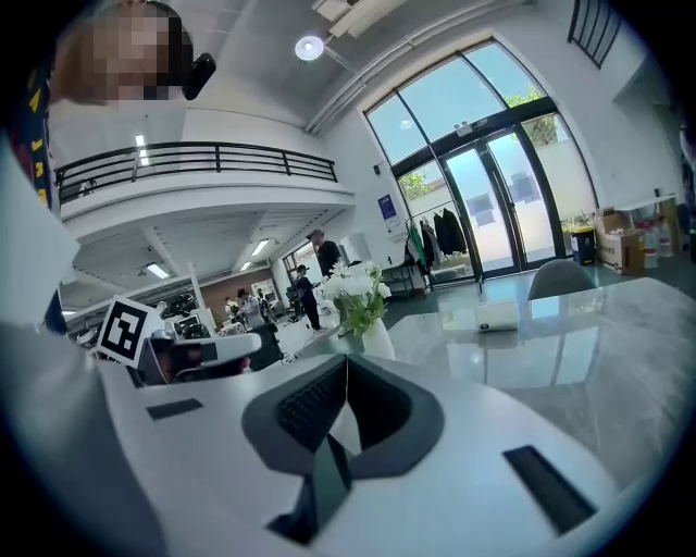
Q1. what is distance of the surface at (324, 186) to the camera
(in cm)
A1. 312.0 centimetres

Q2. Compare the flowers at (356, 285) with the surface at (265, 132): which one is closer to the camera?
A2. the flowers at (356, 285)

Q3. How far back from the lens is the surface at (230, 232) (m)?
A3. 3.198 metres

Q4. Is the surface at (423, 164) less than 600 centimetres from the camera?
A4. yes

